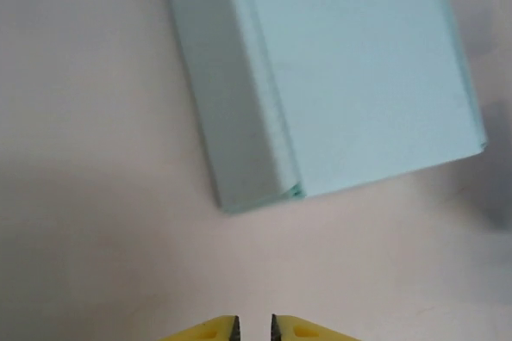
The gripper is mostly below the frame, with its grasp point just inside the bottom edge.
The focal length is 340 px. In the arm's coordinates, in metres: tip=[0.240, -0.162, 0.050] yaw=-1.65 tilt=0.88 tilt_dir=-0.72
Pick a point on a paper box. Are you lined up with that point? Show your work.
Paper box: at (345, 95)
Going straight down, the gripper lands at: (198, 320)
Gap right in the picture ≈ 0.037 m
Gap up in the picture ≈ 0.080 m
Picture right, in the arm's axes = (cos(yaw), sin(yaw)) = (cos(-1.65), sin(-1.65)) = (-0.079, -0.997)
Picture up, in the arm's axes = (-sin(yaw), cos(yaw)) = (0.997, -0.079)
Move = gap right · picture right + gap up · picture up = 0.037 · (-0.079, -0.997) + 0.080 · (0.997, -0.079) = (0.077, -0.043) m
Target = tip + move = (0.240, -0.162) + (0.077, -0.043) = (0.317, -0.205) m
Length of the move = √(0.077² + (-0.043)²) = 0.088 m
Lined up (within 0.02 m)? 0.088 ≥ 0.02, so no
